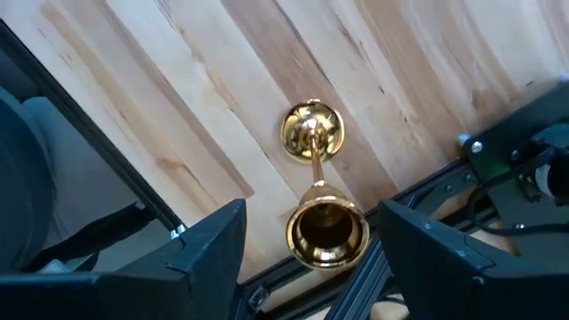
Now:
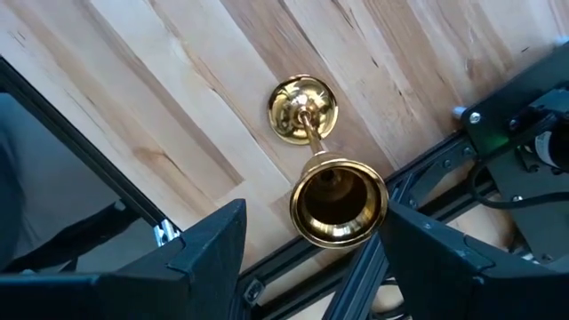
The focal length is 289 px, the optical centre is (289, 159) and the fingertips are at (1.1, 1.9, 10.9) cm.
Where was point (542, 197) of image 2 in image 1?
[544, 227]
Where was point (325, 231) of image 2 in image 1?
[314, 254]
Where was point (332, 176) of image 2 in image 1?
[325, 206]
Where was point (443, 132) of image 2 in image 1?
[446, 157]
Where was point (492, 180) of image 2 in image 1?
[493, 207]
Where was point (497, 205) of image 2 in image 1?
[498, 232]
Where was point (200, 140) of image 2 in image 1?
[217, 155]
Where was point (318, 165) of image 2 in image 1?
[313, 199]
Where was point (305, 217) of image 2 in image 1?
[298, 240]
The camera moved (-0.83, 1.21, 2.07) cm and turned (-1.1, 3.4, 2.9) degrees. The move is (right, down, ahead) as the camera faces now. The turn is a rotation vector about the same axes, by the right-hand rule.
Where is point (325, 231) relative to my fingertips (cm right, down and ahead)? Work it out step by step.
Match in image 1: (314, 254)
Lens distortion: small
Without the rotation = (314, 254) rotated by (1.1, -3.4, -2.9) degrees = (301, 247)
Shift in x = 301 - 325 = -24 px
Pixels from centre = 301 - 289 = 12 px
Depth = (focal length · move right - pixels from centre · move ahead) / shift = (289 · (-0.83) - 12 · 2.07) / (-24) = (-239.87 - 24.84) / (-24) = -264.71 / (-24) = 11.0 cm
Right of the camera = (x - centre x) · depth / focal length = (325 - 289) · 11.0 / 289 = 1.4 cm
Down from the camera = (y - centre y) · depth / focal length = (231 - 159) · 11.0 / 289 = 2.7 cm
From the fingertips = (right, down, depth) - fingertips = (1.4, 2.7, 11.0) - (1.1, 1.9, 10.9) = (0.3, 0.8, 0.1) cm
Would closing now pinch that exact spot? yes
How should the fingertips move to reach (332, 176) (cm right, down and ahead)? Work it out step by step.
Match in image 1: (325, 206)
Lens distortion: small
Without the rotation = (325, 206) rotated by (1.1, -3.4, -2.9) degrees = (310, 199)
Shift in y = 199 - 176 = 23 px
Pixels from centre = 199 - 159 = 40 px
Depth = (focal length · move down - pixels from centre · move ahead) / shift = (289 · 1.21 - 40 · 2.07) / 23 = (349.69 - 82.8) / 23 = 266.89 / 23 = 11.6 cm
Right of the camera = (x - centre x) · depth / focal length = (332 - 289) · 11.6 / 289 = 1.7 cm
Down from the camera = (y - centre y) · depth / focal length = (176 - 159) · 11.6 / 289 = 0.7 cm
From the fingertips = (right, down, depth) - fingertips = (1.7, 0.7, 11.6) - (1.1, 1.9, 10.9) = (0.6, -1.2, 0.7) cm
Would closing now pinch that exact spot? maybe
